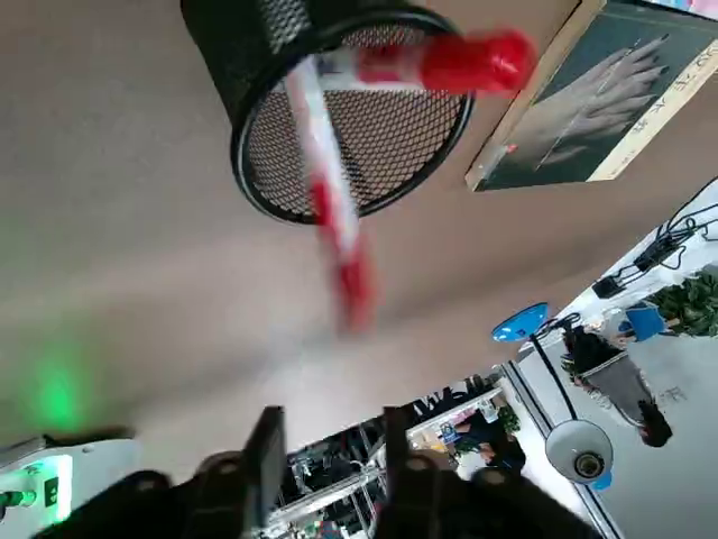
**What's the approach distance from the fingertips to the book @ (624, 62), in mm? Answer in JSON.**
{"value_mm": 193}

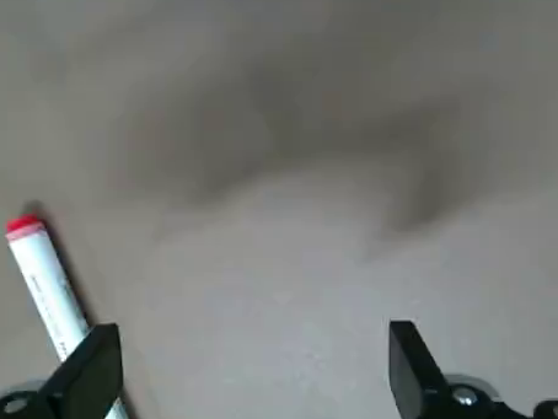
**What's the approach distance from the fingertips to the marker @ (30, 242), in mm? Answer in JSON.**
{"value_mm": 51}

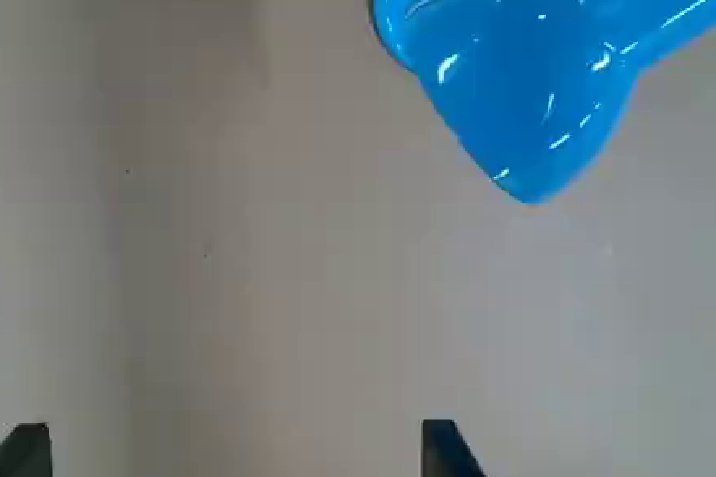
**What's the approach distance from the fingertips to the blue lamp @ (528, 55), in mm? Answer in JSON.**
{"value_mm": 100}

